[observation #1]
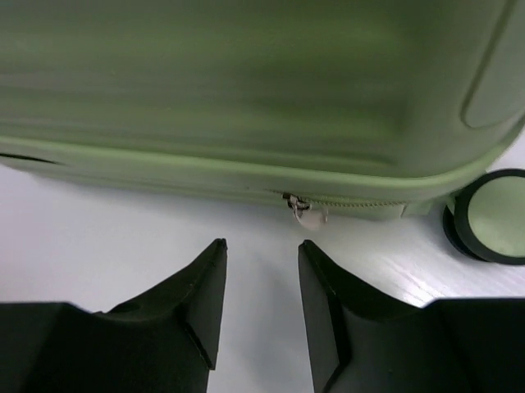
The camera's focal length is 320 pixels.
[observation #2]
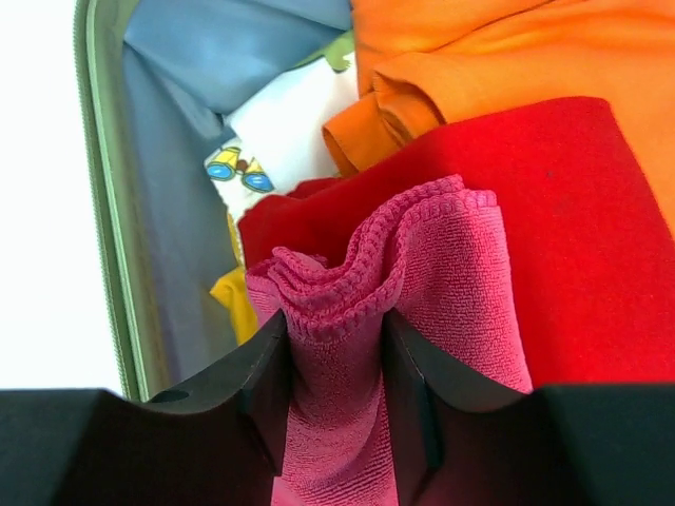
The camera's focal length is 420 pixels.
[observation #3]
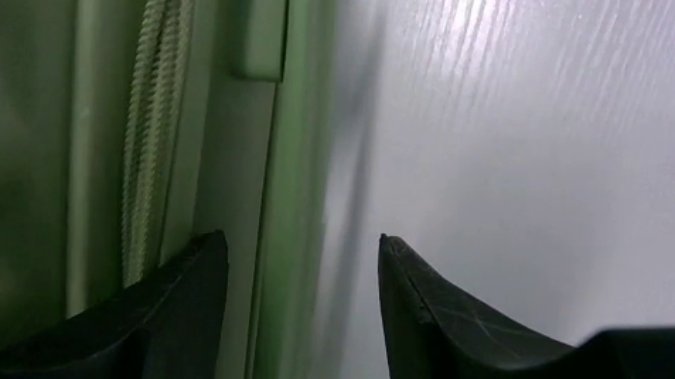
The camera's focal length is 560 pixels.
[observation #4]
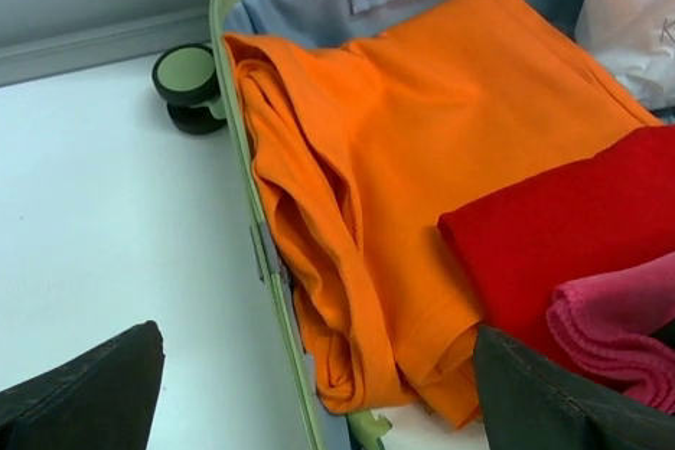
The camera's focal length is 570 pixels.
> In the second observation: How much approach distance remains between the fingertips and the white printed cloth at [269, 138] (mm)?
113 millimetres
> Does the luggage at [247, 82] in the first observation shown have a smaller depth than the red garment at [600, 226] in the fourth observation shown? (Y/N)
Y
